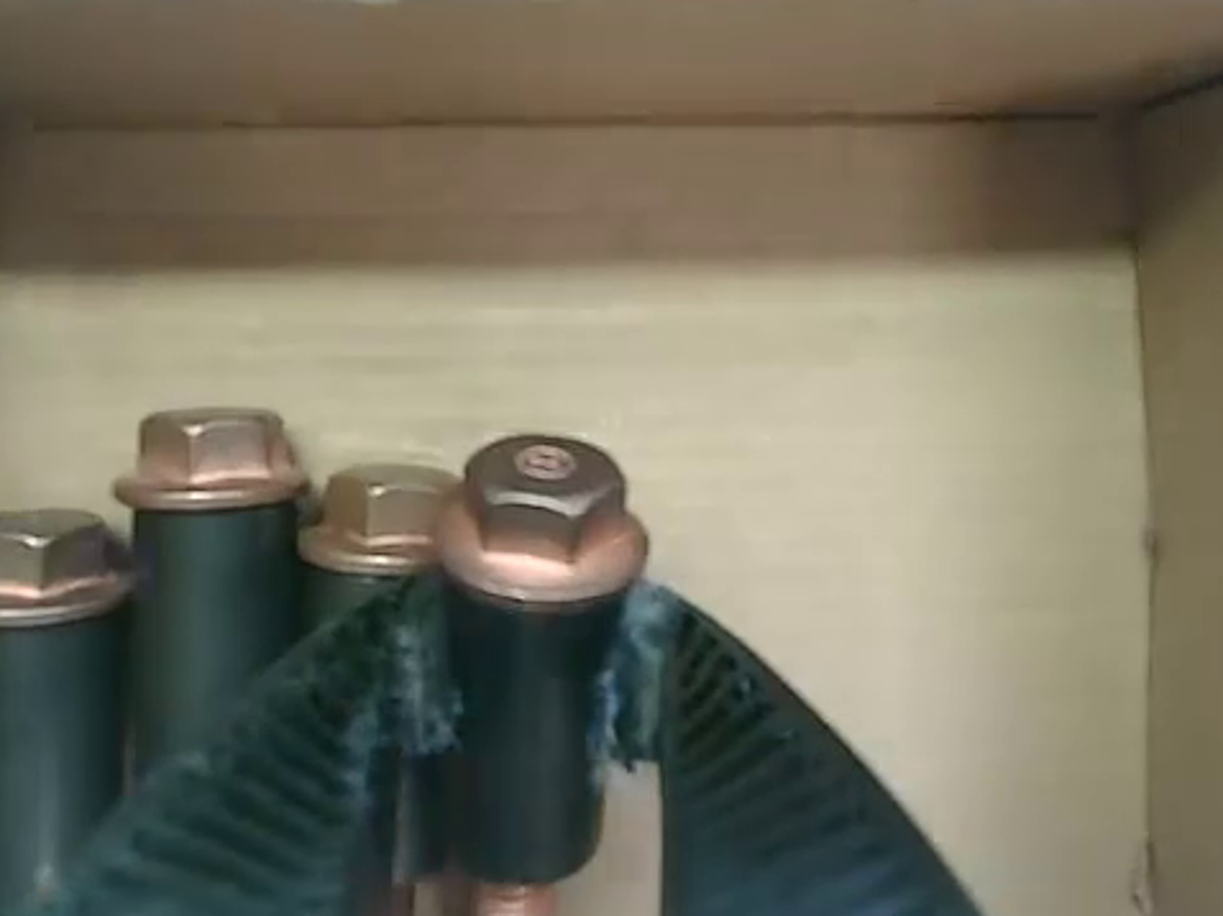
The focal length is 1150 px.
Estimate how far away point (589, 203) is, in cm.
14.3
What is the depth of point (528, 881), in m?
0.117
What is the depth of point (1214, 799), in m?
0.140
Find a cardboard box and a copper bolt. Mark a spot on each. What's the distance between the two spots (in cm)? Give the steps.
Cardboard box: at (955, 295), depth ≈ 14.4 cm
Copper bolt: at (203, 456), depth ≈ 12.5 cm
Gap across the image ≈ 8.9 cm
Depth gap = 14.4 - 12.5 = 1.9 cm
Straight-line distance = √(gap across the image² + depth gap²) = √(8.9² + 1.9²) = 9.1 cm
